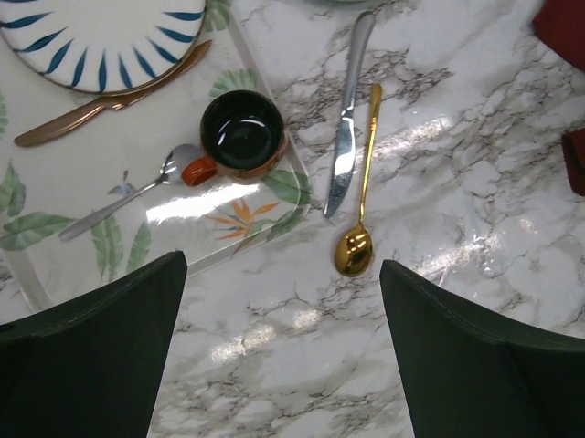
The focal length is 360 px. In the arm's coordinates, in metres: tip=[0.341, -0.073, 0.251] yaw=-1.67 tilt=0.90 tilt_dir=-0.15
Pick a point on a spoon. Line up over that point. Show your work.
Spoon: at (354, 253)
Going straight down, the gripper lands at: (275, 246)
Offset right in the image ≈ 0.083 m
Offset up in the image ≈ -0.007 m
Image right, in the arm's axes = (cos(yaw), sin(yaw)) = (cos(-1.67), sin(-1.67)) = (-0.099, -0.995)
Image up, in the arm's axes = (-sin(yaw), cos(yaw)) = (0.995, -0.099)
Move = offset right × image right + offset up × image up = 0.083 × (-0.099, -0.995) + (-0.007) × (0.995, -0.099) = (-0.015, -0.082) m
New position = tip + move = (0.341, -0.073) + (-0.015, -0.082) = (0.326, -0.155) m
Length of the move = √((-0.015)² + (-0.082)²) = 0.083 m
Lined up before the move (within 0.02 m)? 0.083 ≥ 0.02, so no
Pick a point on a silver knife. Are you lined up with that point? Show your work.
Silver knife: at (344, 152)
Going straight down, the gripper lands at: (275, 246)
Offset right in the image ≈ 0.073 m
Offset up in the image ≈ 0.100 m
Image right, in the arm's axes = (cos(yaw), sin(yaw)) = (cos(-1.67), sin(-1.67)) = (-0.099, -0.995)
Image up, in the arm's axes = (-sin(yaw), cos(yaw)) = (0.995, -0.099)
Move = offset right × image right + offset up × image up = 0.073 × (-0.099, -0.995) + 0.100 × (0.995, -0.099) = (0.092, -0.083) m
New position = tip + move = (0.341, -0.073) + (0.092, -0.083) = (0.433, -0.156) m
Length of the move = √(0.092² + (-0.083)²) = 0.124 m
Lined up (within 0.02 m)? 0.124 ≥ 0.02, so no
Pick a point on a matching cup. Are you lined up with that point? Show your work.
Matching cup: at (244, 139)
Going straight down, the gripper lands at: (275, 246)
Offset right in the image ≈ -0.031 m
Offset up in the image ≈ 0.109 m
Image right, in the arm's axes = (cos(yaw), sin(yaw)) = (cos(-1.67), sin(-1.67)) = (-0.099, -0.995)
Image up, in the arm's axes = (-sin(yaw), cos(yaw)) = (0.995, -0.099)
Move = offset right × image right + offset up × image up = -0.031 × (-0.099, -0.995) + 0.109 × (0.995, -0.099) = (0.112, 0.020) m
New position = tip + move = (0.341, -0.073) + (0.112, 0.020) = (0.453, -0.053) m
Length of the move = √(0.112² + 0.020²) = 0.114 m
Lined up (within 0.02 m)? 0.114 ≥ 0.02, so no
